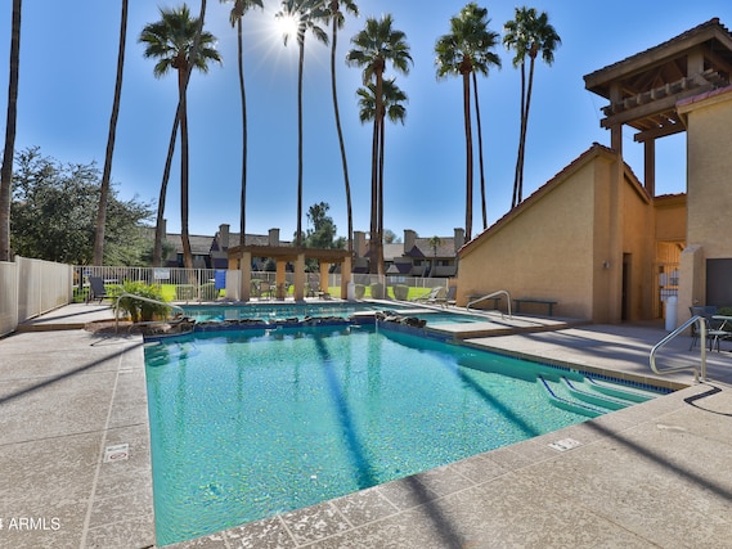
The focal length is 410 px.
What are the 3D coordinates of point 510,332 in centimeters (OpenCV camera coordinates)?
(409, 165, 1135)

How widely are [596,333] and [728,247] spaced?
4035 millimetres

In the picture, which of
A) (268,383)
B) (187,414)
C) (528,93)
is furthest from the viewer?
(528,93)

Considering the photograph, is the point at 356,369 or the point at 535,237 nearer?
the point at 356,369

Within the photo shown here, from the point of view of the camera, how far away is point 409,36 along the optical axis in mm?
28214

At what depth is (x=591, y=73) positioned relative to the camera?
19.5 meters

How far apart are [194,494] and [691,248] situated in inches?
519

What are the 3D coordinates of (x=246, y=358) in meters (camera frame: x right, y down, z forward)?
(-2.85, 2.01, 9.81)

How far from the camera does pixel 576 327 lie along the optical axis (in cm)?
1269

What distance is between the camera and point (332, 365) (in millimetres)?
9132

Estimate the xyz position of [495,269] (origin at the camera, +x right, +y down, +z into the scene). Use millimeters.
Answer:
(5617, -215, 17286)

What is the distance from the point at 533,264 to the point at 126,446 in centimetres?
1497

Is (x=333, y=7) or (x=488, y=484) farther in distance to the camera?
(x=333, y=7)

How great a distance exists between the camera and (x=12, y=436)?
12.3 ft

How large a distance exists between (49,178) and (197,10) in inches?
518

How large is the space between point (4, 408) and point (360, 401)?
14.6 feet

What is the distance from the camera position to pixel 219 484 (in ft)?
13.4

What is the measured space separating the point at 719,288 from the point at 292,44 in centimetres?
3161

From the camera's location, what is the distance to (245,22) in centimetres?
2935

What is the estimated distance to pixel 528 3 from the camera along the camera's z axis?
26480mm

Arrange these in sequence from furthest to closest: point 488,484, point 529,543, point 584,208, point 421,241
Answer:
1. point 421,241
2. point 584,208
3. point 488,484
4. point 529,543

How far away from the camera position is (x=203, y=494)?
153 inches

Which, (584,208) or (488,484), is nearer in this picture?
(488,484)
